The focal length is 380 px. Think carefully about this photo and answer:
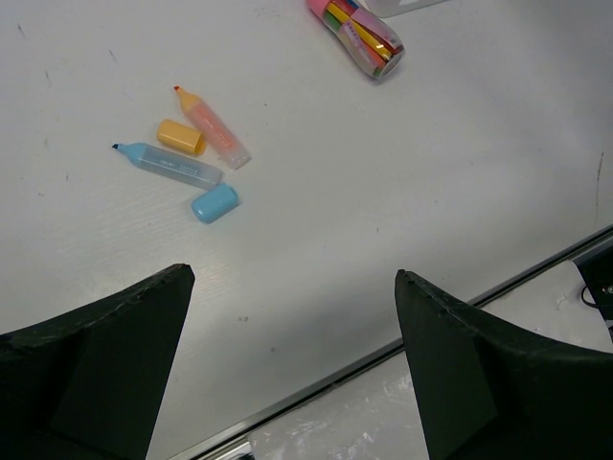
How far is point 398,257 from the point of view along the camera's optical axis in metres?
0.397

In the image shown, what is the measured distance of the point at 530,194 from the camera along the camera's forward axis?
44.3 centimetres

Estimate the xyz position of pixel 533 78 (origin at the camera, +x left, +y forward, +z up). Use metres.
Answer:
(-0.290, 0.476, 0.199)

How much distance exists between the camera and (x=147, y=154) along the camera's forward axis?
0.355 meters

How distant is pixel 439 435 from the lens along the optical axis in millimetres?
99

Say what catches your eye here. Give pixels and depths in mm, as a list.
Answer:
- light-blue marker (170, 165): 356 mm
- orange marker (213, 128): 371 mm

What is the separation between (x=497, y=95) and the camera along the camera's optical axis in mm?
460

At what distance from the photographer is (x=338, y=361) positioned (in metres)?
0.366

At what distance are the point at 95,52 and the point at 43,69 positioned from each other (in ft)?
0.166

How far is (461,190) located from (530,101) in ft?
0.535

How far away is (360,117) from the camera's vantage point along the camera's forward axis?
419mm

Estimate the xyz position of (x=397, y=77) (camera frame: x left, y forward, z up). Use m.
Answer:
(-0.107, 0.438, 0.183)

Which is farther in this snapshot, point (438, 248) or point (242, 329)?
point (438, 248)

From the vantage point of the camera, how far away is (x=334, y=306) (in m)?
0.375

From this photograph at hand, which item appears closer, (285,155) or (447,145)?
(285,155)

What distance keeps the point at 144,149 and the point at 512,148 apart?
0.415m

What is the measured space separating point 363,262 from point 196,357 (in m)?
0.186
